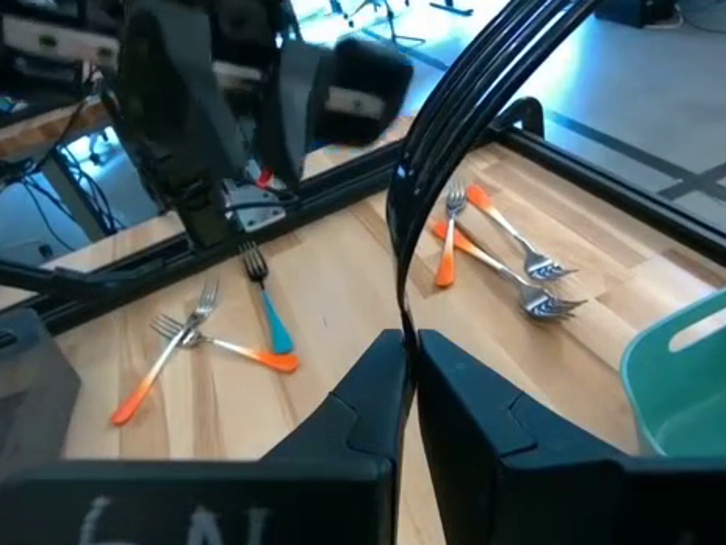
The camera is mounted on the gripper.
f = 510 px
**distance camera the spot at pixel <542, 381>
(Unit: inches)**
Estimated at 14.2 in.

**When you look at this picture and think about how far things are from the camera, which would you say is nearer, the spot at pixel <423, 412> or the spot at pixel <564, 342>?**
The spot at pixel <423, 412> is the nearer one.

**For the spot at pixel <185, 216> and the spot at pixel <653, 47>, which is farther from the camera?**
It would be the spot at pixel <653, 47>.

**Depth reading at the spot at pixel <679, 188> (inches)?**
Somewhere near 72.0 in.

